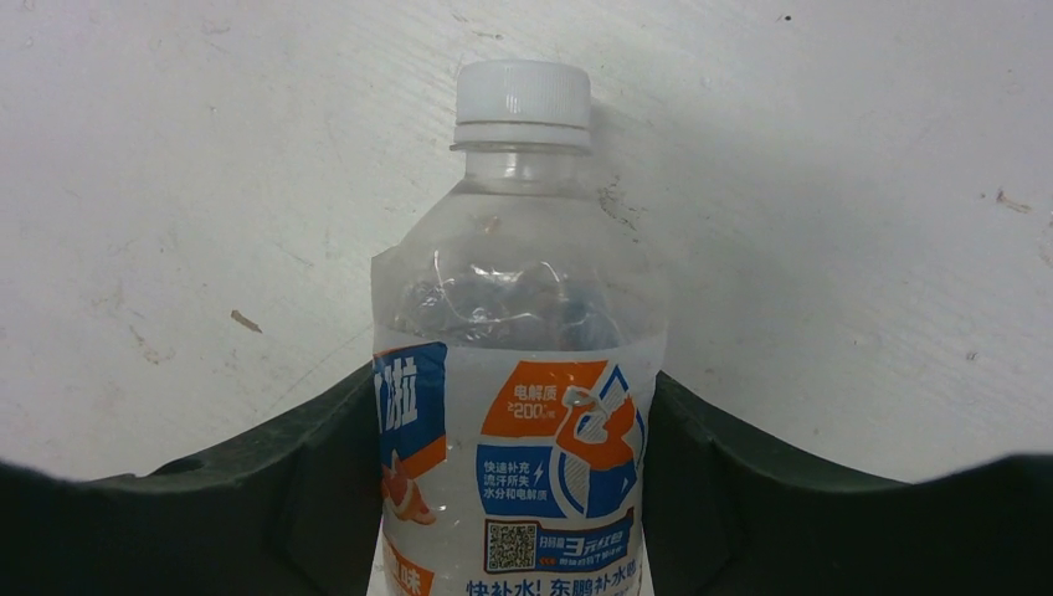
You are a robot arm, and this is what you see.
Q: The white cap — depth? Round it.
A: 11cm.
Q: What's the camera's distance to the label at (513, 427)? Round it.
A: 10cm.
Q: What is the longest measurement of the white cap? Round it.
A: 3cm.
